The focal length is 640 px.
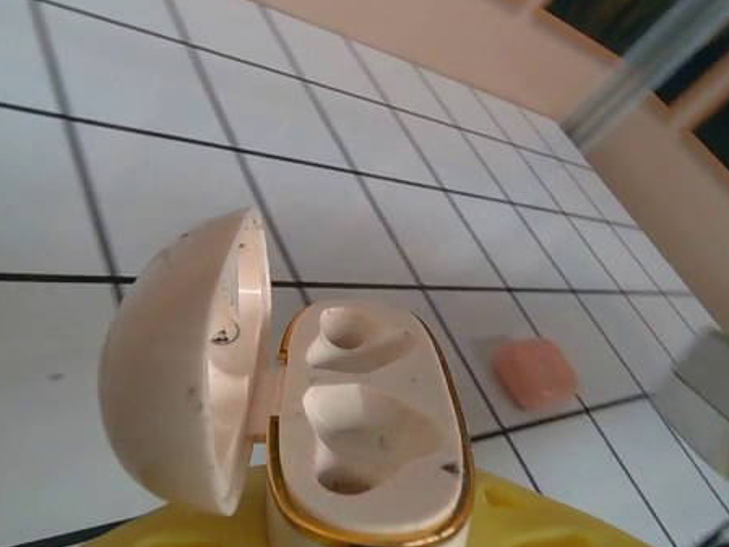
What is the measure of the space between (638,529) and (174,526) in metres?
0.379

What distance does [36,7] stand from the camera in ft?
1.146

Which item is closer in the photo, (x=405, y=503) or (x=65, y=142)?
(x=405, y=503)

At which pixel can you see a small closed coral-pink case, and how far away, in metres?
(538, 372), 0.385 metres

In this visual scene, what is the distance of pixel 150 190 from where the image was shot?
0.311m

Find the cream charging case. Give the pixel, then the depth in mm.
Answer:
(369, 440), 78 mm

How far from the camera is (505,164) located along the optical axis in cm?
65.2

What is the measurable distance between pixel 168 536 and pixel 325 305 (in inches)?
1.51

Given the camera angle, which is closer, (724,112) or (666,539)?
(666,539)

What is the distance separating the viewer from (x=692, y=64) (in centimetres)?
83.0

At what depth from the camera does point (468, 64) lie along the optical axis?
0.720 meters

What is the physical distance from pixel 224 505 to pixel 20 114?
285 mm

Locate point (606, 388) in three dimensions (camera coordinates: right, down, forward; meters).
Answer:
(0.175, 0.084, 0.471)

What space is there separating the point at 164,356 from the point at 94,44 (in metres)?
0.355

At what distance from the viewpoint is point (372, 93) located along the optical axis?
562 millimetres

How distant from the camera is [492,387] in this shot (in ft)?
1.257

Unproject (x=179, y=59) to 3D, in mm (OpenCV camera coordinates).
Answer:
(-118, -137, 405)

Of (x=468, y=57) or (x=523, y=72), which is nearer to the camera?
(x=468, y=57)

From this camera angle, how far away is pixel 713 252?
800 millimetres
